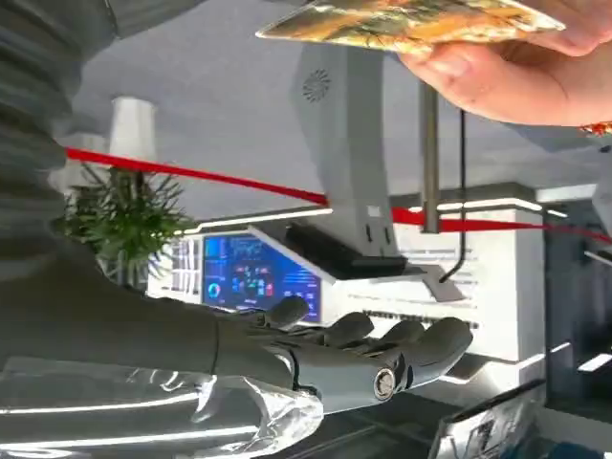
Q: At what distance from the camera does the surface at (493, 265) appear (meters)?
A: Roughly 4.820 meters.
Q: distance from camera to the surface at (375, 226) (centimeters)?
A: That's 109.2 centimeters.
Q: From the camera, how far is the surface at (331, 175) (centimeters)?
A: That's 109.2 centimeters.
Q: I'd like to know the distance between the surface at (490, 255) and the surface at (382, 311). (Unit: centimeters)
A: I'd say 157.6 centimeters.
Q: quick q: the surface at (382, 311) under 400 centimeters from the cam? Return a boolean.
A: false
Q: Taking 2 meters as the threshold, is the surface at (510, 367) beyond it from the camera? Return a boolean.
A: true
